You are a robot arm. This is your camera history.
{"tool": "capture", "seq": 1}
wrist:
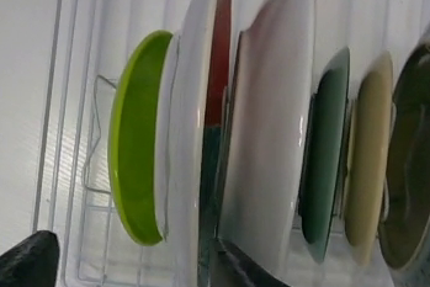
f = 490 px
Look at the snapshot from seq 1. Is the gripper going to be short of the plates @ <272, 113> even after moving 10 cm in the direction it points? No.
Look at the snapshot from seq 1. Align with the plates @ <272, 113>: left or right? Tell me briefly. Should be right.
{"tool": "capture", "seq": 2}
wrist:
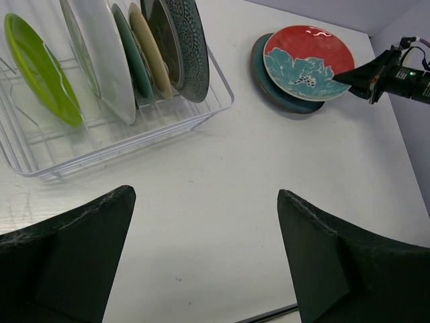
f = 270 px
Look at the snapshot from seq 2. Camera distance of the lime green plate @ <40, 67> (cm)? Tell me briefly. It's roughly 33.6 cm from the lens.
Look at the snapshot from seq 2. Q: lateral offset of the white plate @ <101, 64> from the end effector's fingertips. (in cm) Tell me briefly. Should be 12.0 cm to the left.
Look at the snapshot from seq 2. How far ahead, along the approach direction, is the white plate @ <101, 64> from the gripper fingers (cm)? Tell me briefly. 18.4 cm from the fingertips.
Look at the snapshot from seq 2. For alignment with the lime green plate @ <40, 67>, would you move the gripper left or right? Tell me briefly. It's left for the lime green plate @ <40, 67>.
